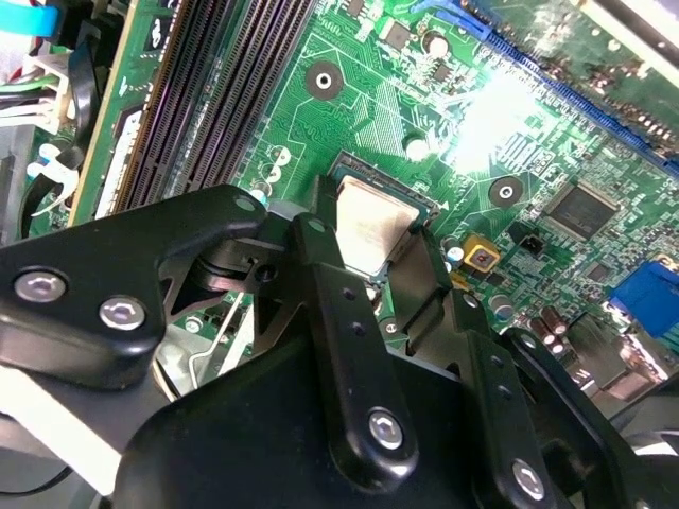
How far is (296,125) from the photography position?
5.59 inches

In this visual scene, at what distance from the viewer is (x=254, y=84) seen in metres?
0.131

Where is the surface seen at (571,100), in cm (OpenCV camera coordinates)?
(7.1, -4.7, 12.8)

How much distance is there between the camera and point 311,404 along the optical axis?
0.068 metres

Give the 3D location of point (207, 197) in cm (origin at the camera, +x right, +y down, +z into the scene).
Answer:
(-3.2, -1.3, 10.3)

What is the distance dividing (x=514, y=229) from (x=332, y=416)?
0.396ft

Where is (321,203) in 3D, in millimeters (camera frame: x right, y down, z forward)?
(-5, -15, 130)

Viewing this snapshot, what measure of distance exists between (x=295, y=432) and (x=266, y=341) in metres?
0.042

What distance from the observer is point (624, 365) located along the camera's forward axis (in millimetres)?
151

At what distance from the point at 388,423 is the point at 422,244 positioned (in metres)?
0.089

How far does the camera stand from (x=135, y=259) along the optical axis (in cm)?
7.5

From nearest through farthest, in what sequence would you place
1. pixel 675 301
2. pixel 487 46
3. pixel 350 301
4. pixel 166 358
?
pixel 350 301
pixel 487 46
pixel 675 301
pixel 166 358

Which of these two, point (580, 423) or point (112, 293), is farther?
point (580, 423)

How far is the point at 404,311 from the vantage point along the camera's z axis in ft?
0.460

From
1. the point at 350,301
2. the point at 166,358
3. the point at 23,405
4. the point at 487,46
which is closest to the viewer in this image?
the point at 23,405

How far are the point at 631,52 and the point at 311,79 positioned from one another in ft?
0.301

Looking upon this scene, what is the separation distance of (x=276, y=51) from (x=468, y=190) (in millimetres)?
80

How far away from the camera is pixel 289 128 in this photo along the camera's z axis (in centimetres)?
14.3

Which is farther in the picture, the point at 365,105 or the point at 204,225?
the point at 365,105

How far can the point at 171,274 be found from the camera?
87 mm

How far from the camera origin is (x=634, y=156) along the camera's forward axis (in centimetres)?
14.3

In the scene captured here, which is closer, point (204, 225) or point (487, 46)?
point (204, 225)
